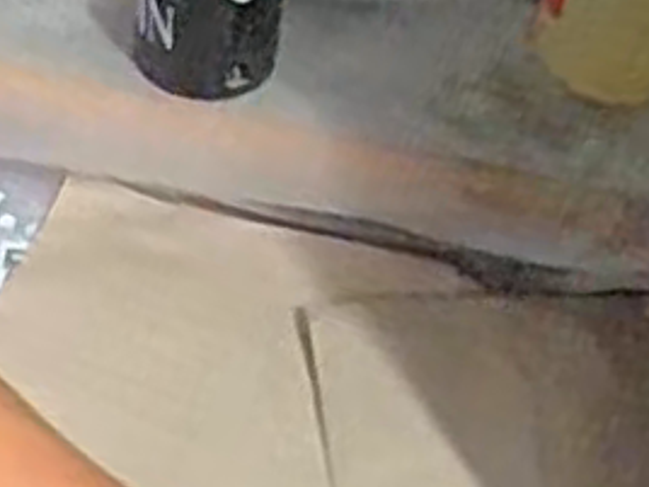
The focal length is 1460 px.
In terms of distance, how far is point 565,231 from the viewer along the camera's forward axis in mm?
810

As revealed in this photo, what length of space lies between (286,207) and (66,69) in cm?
15.3

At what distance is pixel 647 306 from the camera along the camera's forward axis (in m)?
0.85

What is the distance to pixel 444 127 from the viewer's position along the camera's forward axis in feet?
2.76

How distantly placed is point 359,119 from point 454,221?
0.267 feet

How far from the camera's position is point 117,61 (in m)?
0.84

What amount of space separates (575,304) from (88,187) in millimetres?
297

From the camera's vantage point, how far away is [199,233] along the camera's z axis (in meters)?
0.89

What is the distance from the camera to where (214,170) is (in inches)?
32.95

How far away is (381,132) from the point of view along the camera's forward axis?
33.15 inches

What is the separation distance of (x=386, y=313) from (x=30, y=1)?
28.1cm

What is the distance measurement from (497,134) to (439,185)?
0.146ft

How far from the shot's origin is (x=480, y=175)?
810 mm

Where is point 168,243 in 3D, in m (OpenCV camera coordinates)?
(-0.096, 0.000, 0.892)

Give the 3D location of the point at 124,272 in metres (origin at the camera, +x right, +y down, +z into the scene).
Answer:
(-0.123, 0.018, 0.893)

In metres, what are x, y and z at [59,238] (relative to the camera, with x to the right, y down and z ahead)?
(-0.166, -0.003, 0.903)

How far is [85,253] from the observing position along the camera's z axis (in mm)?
901

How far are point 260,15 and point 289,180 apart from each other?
10.4 cm
